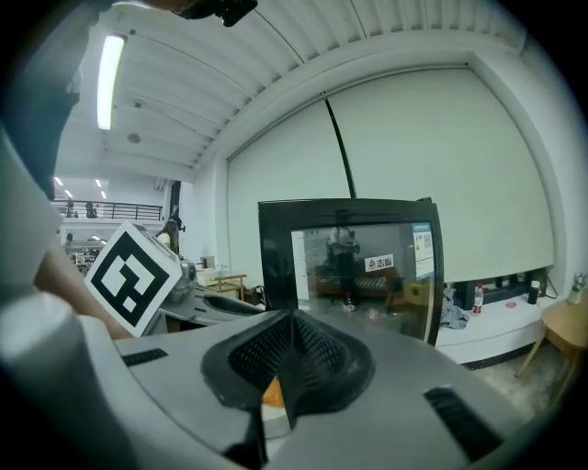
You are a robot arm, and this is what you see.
ok so the spot at (254, 302) and the spot at (224, 156), which one is further away from the camera in this shot

spot at (224, 156)

which one is more distant the spot at (187, 216) or the spot at (245, 127)

spot at (187, 216)

Is the spot at (271, 173) out past 11 ft from the camera? Write 1 for yes and 0 for no.

0

Tell me whether the spot at (232, 187) is closer to the camera than the spot at (293, 128). Write 1 for yes and 0 for no.

0

